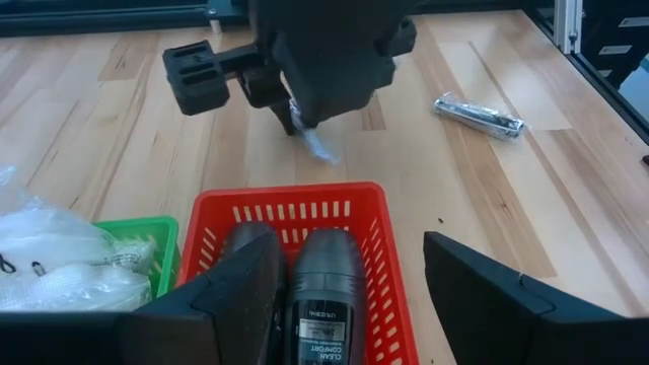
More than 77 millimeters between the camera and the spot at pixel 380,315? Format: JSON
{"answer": true}
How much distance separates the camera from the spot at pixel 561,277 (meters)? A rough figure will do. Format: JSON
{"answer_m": 0.22}
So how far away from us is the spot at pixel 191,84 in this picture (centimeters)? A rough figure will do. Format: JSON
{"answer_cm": 22}
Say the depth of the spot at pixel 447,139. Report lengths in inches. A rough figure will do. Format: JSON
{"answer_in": 12}
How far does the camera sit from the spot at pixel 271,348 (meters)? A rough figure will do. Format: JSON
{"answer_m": 0.17}
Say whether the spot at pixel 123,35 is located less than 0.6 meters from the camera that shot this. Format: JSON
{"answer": true}
